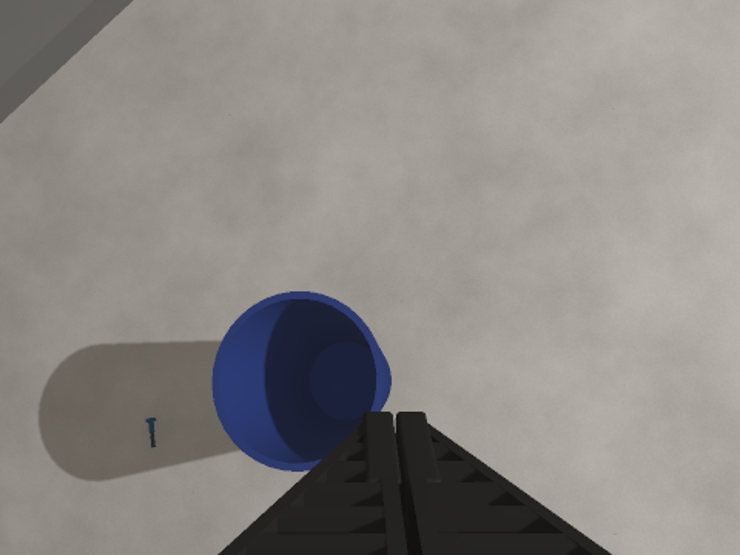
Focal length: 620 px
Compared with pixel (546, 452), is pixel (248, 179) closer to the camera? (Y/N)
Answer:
N.
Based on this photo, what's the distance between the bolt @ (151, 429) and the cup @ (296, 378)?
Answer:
9.5 centimeters.
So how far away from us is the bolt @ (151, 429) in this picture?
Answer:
34.7 centimeters.
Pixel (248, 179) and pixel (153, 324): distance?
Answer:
10.2 centimeters.
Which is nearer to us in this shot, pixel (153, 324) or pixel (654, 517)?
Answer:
Pixel (654, 517).
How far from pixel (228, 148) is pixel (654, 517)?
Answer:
30.4 centimeters.
